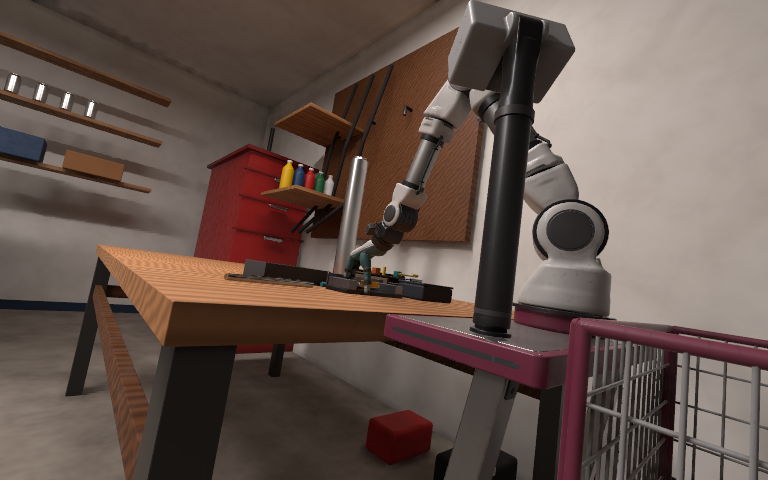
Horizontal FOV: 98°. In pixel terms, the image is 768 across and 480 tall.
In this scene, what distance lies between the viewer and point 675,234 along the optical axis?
4.679 ft

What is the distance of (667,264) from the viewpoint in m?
1.428

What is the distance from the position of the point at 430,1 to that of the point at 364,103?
0.989 m

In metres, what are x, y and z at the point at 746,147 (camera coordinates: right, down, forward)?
(1.417, -0.361, 1.317)

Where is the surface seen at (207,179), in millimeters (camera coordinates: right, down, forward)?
(-2496, -856, 4765)

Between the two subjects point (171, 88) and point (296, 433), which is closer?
point (296, 433)

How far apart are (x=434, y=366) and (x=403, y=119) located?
1900 mm

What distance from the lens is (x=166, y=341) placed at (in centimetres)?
36.5

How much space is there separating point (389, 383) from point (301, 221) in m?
1.697

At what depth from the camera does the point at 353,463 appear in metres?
1.628

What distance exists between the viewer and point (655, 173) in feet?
4.972

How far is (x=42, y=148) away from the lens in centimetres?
307.8

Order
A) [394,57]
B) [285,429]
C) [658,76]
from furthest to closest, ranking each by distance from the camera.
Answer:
[394,57]
[285,429]
[658,76]

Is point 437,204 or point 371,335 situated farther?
point 437,204

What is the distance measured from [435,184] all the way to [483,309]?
2038mm

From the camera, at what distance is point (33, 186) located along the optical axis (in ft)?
11.892

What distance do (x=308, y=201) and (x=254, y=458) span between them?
2.120m

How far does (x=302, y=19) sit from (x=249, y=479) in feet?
12.011

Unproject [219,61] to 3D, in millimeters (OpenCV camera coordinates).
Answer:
(-2053, -2228, 4206)

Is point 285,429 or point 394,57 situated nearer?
point 285,429

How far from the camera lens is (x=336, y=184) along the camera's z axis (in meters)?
3.081

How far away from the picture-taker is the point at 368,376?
2.624 m

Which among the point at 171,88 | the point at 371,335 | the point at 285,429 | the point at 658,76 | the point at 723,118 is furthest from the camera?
the point at 171,88
